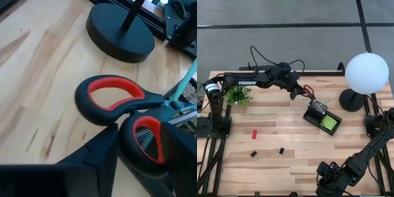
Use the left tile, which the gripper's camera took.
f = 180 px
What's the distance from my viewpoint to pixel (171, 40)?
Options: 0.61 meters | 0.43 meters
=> 0.43 meters
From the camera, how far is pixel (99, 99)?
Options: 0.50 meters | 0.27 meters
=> 0.27 meters
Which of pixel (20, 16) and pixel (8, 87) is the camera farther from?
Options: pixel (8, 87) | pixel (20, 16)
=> pixel (20, 16)
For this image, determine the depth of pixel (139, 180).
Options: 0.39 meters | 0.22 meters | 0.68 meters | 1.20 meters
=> 0.22 meters
